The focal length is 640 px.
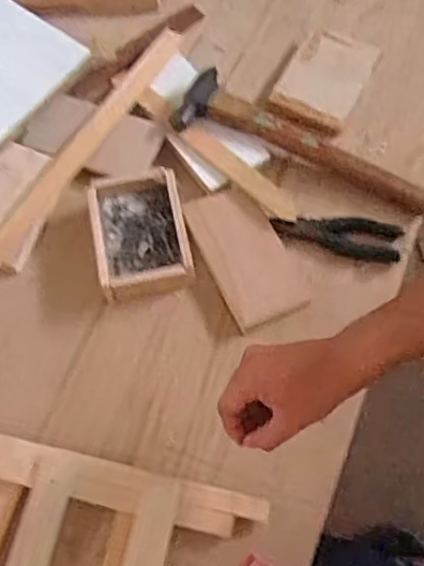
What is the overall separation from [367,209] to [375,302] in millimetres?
111

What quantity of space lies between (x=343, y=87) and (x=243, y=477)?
48.0cm

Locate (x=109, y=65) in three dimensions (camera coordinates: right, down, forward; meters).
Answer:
(-0.124, -0.264, 0.802)

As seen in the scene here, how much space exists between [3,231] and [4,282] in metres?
0.057

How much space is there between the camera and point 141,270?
2.205 feet

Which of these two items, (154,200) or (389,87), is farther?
(389,87)

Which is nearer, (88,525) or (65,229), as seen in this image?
(88,525)

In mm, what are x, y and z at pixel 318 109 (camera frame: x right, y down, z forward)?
(127, -205, 768)

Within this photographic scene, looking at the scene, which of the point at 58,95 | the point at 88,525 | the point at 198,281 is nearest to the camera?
the point at 88,525

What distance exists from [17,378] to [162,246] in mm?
204

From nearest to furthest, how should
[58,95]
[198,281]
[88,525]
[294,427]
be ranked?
[294,427] → [88,525] → [198,281] → [58,95]

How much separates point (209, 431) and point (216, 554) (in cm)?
11.9

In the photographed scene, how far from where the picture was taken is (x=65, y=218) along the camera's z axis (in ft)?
2.392

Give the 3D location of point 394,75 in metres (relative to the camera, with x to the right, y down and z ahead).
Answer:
(0.231, -0.260, 0.811)

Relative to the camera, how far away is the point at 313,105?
77.1 cm

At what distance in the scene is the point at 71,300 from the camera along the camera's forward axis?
0.690m

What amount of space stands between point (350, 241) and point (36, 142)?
0.386 meters

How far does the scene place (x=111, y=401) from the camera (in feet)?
2.130

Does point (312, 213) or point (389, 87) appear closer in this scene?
point (312, 213)

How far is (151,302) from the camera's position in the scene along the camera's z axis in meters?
0.678

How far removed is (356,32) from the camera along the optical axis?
82.8 centimetres

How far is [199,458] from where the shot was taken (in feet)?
2.069

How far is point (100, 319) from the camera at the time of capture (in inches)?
26.60
